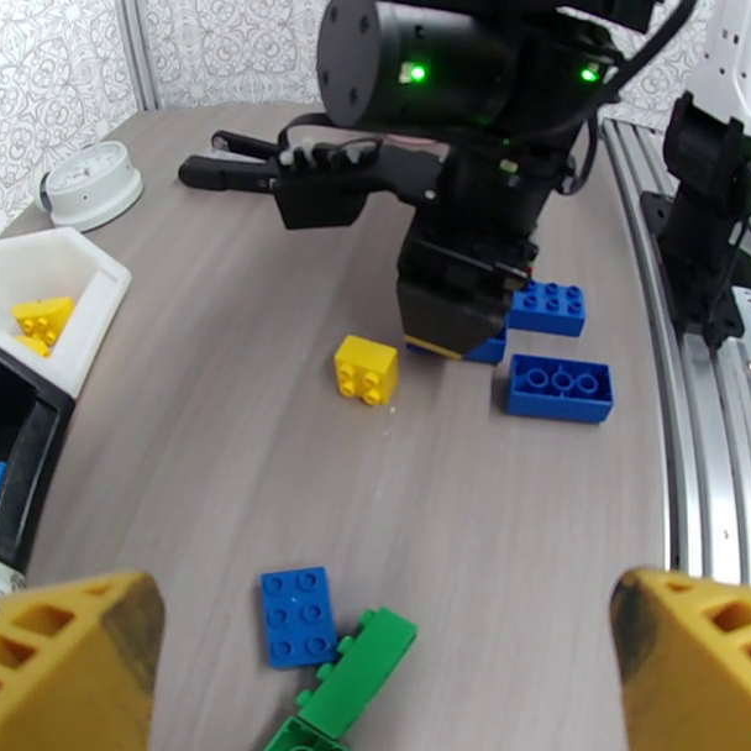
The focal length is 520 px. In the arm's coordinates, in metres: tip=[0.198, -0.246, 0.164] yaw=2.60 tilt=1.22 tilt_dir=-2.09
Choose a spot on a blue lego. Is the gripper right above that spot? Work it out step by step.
Blue lego: at (297, 614)
Spot straight below the gripper: (398, 687)
Offset right in the picture ≈ -0.046 m
Offset up in the picture ≈ 0.033 m
Picture right, in the arm's axes = (cos(yaw), sin(yaw)) = (cos(2.60), sin(2.60)) = (-0.857, 0.516)
Picture up, in the arm's axes = (-sin(yaw), cos(yaw)) = (-0.516, -0.857)
Move = offset right · picture right + offset up · picture up = -0.046 · (-0.857, 0.516) + 0.033 · (-0.516, -0.857) = (0.022, -0.052) m
Target = tip + move = (0.198, -0.246) + (0.022, -0.052) = (0.220, -0.298) m
Length of the move = √(0.022² + (-0.052)²) = 0.056 m
Lined up (within 0.02 m)? 0.056 ≥ 0.02, so no
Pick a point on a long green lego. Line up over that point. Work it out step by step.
Long green lego: at (352, 673)
Spot straight below the gripper: (398, 687)
Offset right in the picture ≈ -0.019 m
Offset up in the picture ≈ 0.004 m
Picture right, in the arm's axes = (cos(yaw), sin(yaw)) = (cos(2.60), sin(2.60)) = (-0.857, 0.516)
Picture up, in the arm's axes = (-sin(yaw), cos(yaw)) = (-0.516, -0.857)
Move = offset right · picture right + offset up · picture up = -0.019 · (-0.857, 0.516) + 0.004 · (-0.516, -0.857) = (0.014, -0.013) m
Target = tip + move = (0.198, -0.246) + (0.014, -0.013) = (0.212, -0.259) m
Length of the move = √(0.014² + (-0.013)²) = 0.019 m
Lined up to begin with (within 0.02 m)? 0.019 < 0.02, so yes
